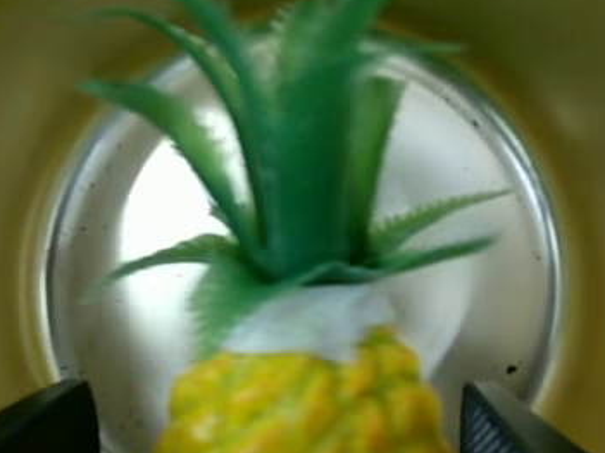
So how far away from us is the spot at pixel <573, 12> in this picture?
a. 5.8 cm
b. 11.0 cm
b
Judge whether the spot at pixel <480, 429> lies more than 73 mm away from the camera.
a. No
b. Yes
b
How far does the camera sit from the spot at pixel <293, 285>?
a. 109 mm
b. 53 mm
a
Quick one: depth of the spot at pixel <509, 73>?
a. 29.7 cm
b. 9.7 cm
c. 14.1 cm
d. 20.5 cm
c
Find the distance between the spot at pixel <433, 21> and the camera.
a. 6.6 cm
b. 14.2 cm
b
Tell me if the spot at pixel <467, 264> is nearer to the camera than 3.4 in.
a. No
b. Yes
a
